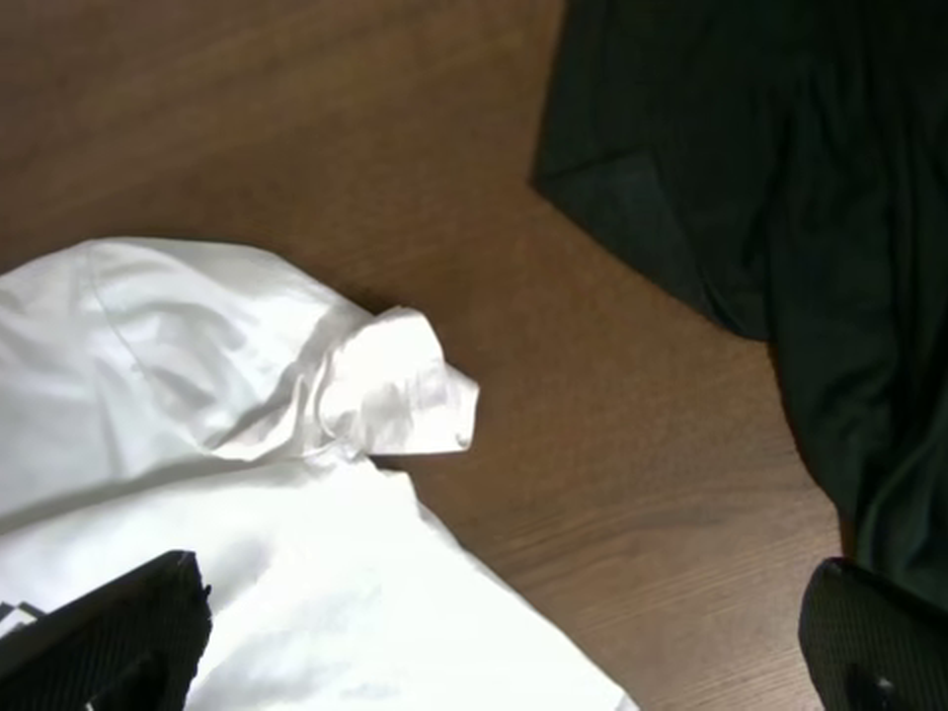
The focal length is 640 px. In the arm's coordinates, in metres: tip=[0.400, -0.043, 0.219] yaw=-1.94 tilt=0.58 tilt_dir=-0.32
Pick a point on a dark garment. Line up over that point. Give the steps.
Dark garment: at (854, 164)
Spot straight below the gripper: (520, 492)
Offset right in the picture ≈ 0.169 m
Offset up in the picture ≈ 0.165 m
Picture right, in the arm's axes = (cos(yaw), sin(yaw)) = (cos(-1.94), sin(-1.94)) = (-0.361, -0.933)
Picture up, in the arm's axes = (-sin(yaw), cos(yaw)) = (0.933, -0.361)
Move = offset right × picture right + offset up × picture up = 0.169 × (-0.361, -0.933) + 0.165 × (0.933, -0.361) = (0.093, -0.217) m
Target = tip + move = (0.400, -0.043) + (0.093, -0.217) = (0.493, -0.260) m
Distance to move = √(0.093² + (-0.217)²) = 0.236 m
Lined up before the move (within 0.02 m)? 0.236 ≥ 0.02, so no
